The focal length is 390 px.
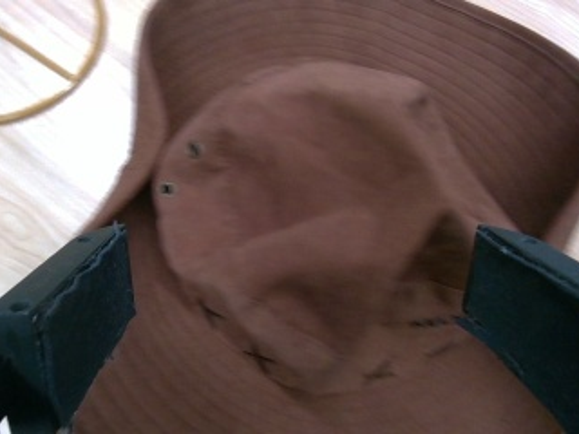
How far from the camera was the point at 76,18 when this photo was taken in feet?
0.991

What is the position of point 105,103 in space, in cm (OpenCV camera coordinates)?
(-13.7, -8.4, 28.4)

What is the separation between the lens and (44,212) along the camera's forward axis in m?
0.256

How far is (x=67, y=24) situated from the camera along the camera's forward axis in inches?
11.80

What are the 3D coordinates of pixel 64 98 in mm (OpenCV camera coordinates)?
(-168, -89, 282)

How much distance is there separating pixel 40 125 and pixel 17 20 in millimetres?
99

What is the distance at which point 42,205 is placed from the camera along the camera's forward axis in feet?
0.843

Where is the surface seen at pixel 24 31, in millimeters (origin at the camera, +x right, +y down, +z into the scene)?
(-209, -146, 294)

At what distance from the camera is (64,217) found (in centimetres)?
25.6

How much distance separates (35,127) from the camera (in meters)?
0.273

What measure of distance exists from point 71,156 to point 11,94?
7.2 cm

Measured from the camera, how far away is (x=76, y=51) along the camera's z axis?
294mm

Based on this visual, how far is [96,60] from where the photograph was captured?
0.293 m

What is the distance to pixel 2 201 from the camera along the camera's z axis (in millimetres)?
254
